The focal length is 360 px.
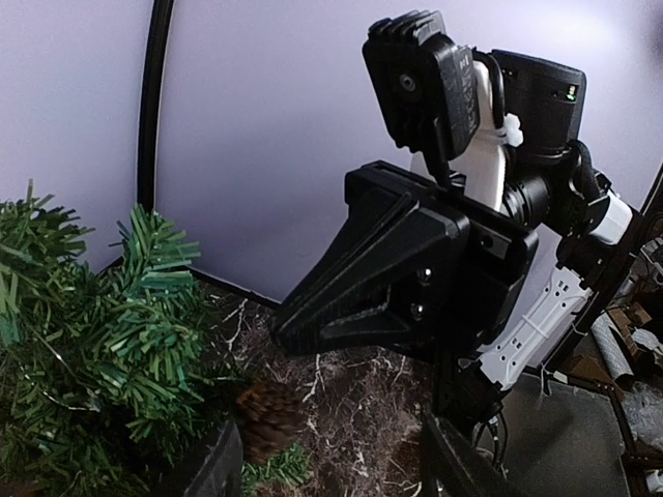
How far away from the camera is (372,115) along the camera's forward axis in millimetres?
570

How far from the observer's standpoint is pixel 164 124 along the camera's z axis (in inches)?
26.68

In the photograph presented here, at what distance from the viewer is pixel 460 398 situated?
502 mm

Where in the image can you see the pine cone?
[267,416]

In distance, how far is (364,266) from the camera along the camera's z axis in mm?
135

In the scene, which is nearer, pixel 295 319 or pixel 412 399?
pixel 295 319

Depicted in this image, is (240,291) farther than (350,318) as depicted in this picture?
Yes

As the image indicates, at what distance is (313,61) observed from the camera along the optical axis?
0.550m

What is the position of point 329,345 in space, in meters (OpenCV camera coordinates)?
(0.003, 0.039, 0.141)

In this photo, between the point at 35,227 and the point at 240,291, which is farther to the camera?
the point at 240,291

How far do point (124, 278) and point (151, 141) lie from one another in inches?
26.58

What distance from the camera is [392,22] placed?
0.338ft

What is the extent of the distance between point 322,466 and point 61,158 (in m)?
0.652

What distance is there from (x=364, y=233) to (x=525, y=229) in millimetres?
70

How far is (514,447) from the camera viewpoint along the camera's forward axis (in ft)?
1.701

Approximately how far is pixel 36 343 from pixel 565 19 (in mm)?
715

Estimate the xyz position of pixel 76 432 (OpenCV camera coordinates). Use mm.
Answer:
(-106, 79, 113)

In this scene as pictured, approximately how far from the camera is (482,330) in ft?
0.492
